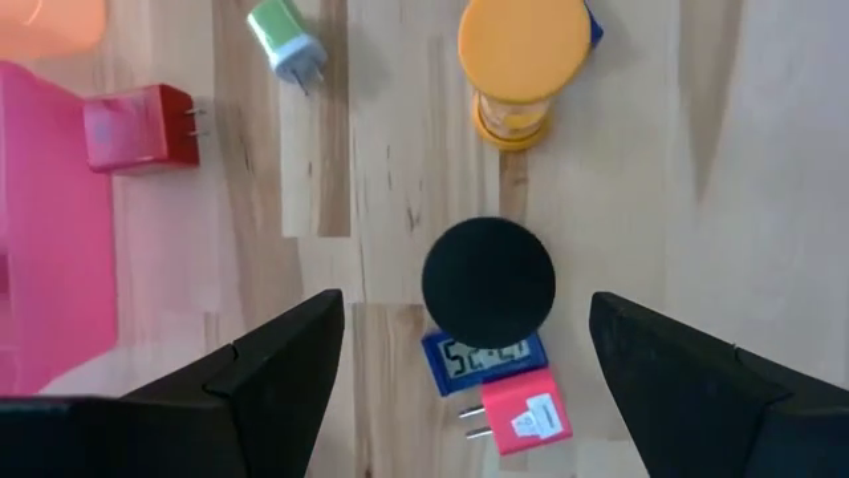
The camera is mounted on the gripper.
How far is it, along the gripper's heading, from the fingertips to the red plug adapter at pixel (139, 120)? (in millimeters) roughly 161 millimeters
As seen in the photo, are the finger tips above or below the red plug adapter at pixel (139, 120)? below
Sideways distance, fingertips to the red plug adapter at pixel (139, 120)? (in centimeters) 17.9 centimeters to the left
